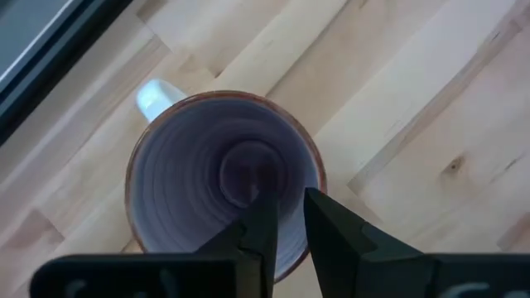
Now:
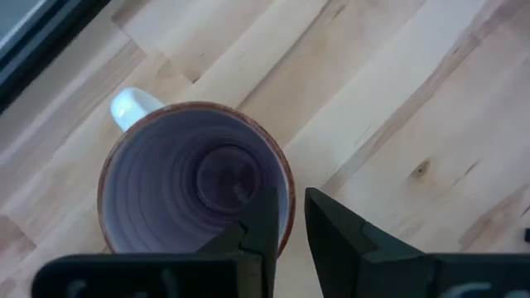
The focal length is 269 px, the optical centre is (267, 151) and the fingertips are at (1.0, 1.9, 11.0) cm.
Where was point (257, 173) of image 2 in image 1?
[281, 169]
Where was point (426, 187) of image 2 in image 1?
[460, 185]
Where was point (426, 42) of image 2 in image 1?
[461, 31]
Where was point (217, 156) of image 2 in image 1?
[240, 151]
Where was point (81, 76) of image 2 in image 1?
[108, 71]
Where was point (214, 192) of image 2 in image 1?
[237, 188]
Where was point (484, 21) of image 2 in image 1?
[525, 6]
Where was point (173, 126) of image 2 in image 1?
[198, 117]
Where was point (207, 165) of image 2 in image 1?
[230, 159]
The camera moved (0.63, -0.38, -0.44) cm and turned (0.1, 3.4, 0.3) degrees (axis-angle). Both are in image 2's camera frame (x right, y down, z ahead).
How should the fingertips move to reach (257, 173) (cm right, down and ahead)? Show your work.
Same point in image 1: (281, 169)
Lens distortion: small
Without the rotation = (281, 169) rotated by (-0.1, -3.4, -0.3) degrees = (265, 169)
Disparity in x = 265 - 257 = 8 px, too small to triangulate
Estimated depth ~ 19.4 cm
Right of the camera = (x - centre x) * depth / focal length = (257 - 267) * 19.4 / 269 = -0.7 cm
Down from the camera = (y - centre y) * depth / focal length = (173 - 151) * 19.4 / 269 = 1.6 cm
From the fingertips = (right, down, depth) - fingertips = (-0.7, 1.6, 19.4) - (1.0, 1.9, 11.0) = (-1.7, -0.3, 8.4) cm
Would the fingertips close on that exact spot? no
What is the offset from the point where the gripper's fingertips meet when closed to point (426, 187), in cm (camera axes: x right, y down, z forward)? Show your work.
Same point in image 1: (460, 185)
Lens distortion: small, but there's too little parallax to triangulate reliably
Estimated depth ~ 21.1 cm
Right of the camera = (x - centre x) * depth / focal length = (426 - 267) * 21.1 / 269 = 12.5 cm
Down from the camera = (y - centre y) * depth / focal length = (187 - 151) * 21.1 / 269 = 2.8 cm
From the fingertips = (right, down, depth) - fingertips = (12.5, 2.8, 21.1) - (1.0, 1.9, 11.0) = (11.5, 0.9, 10.1) cm
Would the fingertips close on that exact spot? no
